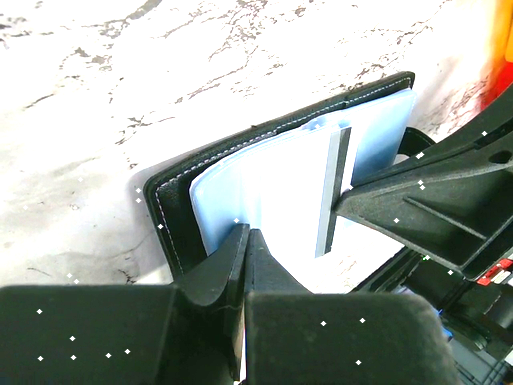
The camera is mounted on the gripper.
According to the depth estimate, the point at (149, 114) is ten centimetres from the camera.
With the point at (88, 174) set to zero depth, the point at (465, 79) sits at fourteen centimetres.
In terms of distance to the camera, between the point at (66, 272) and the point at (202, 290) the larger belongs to the point at (66, 272).
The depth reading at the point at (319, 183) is sixteen centimetres.
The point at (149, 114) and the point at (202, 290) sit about six centimetres from each other.
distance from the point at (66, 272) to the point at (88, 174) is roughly four centimetres
